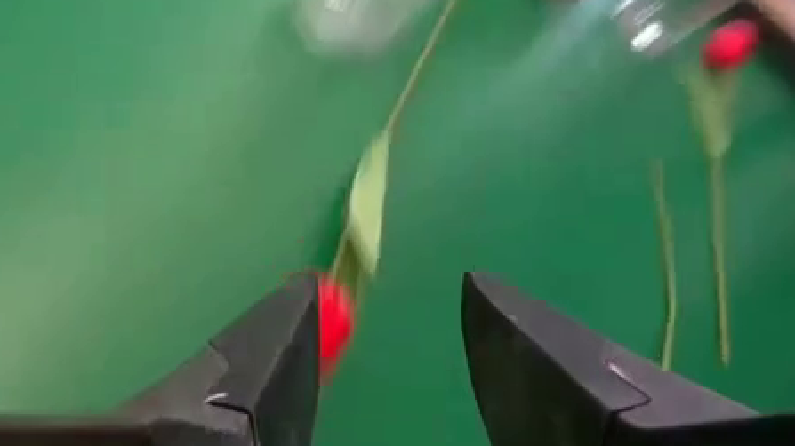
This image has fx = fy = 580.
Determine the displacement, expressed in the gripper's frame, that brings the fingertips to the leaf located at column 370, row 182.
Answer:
Right by 7 mm, down by 44 mm, forward by 204 mm.
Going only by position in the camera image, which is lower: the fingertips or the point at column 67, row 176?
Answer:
The fingertips.
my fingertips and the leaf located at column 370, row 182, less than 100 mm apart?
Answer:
No.
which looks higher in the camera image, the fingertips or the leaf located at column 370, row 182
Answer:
The leaf located at column 370, row 182.
